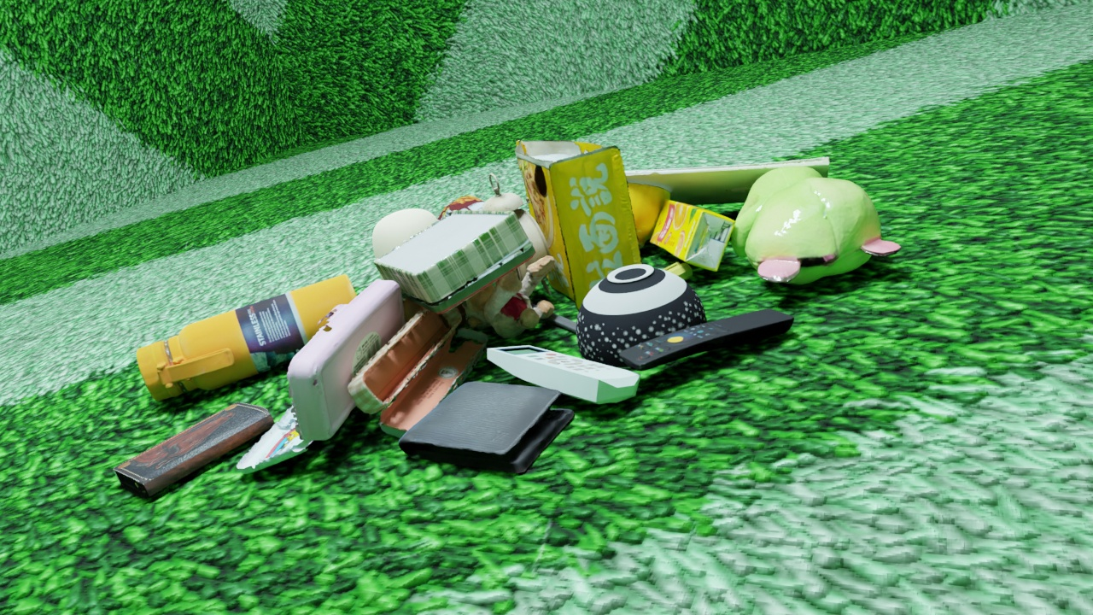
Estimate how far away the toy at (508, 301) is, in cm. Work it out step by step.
Opposite edges: (464, 312), (554, 263)
Real size ≈ 10.5 cm
Size in the image = √((554 − 464)² + (312 − 263)²) = 102 px
Focal length ≈ 780 px
Depth = focal length × real size / size in the image = 780 × 10.5 / 102 = 80.3 cm
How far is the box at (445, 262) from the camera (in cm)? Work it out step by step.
Opposite edges: (401, 291), (517, 219)
Real size ≈ 13.8 cm
Size in the image = √((517 − 401)² + (291 − 219)²) = 137 px
Depth = focal length × real size / size in the image = 780 × 13.8 / 137 = 78.6 cm
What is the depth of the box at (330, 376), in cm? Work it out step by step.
Opposite edges: (382, 279), (271, 465)
Real size ≈ 19.5 cm
Size in the image = √((382 − 271)² + (465 − 279)²) = 217 px
Depth = focal length × real size / size in the image = 780 × 19.5 / 217 = 70.1 cm
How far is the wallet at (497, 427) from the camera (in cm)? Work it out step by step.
Opposite edges: (399, 445), (573, 413)
Real size ≈ 13.9 cm
Size in the image = √((573 − 399)² + (445 − 413)²) = 177 px
Depth = focal length × real size / size in the image = 780 × 13.9 / 177 = 61.3 cm
